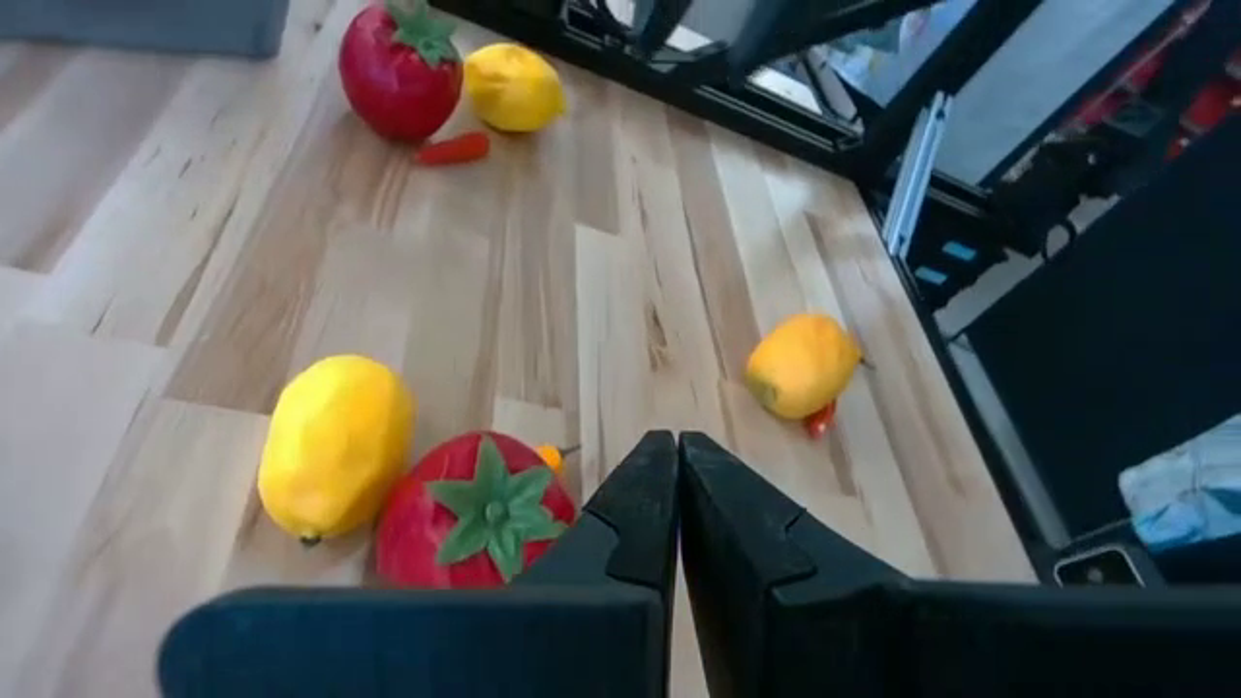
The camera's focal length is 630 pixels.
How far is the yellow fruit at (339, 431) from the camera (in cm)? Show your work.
Physical size ≈ 6.5 cm
Opposite edges: (313, 541), (358, 357)
Apparent size = √((358 - 313)² + (541 - 357)²) = 189 px
Depth = focal length × physical size / apparent size = 630 × 6.5 / 189 = 21.7 cm
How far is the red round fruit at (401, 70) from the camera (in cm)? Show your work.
Physical size ≈ 6.4 cm
Opposite edges: (340, 70), (460, 70)
Apparent size = 460 - 340 = 120 px
Depth = focal length × physical size / apparent size = 630 × 6.4 / 120 = 33.6 cm
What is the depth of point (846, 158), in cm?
62.1
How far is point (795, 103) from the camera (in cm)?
63.9
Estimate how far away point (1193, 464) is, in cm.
153.2
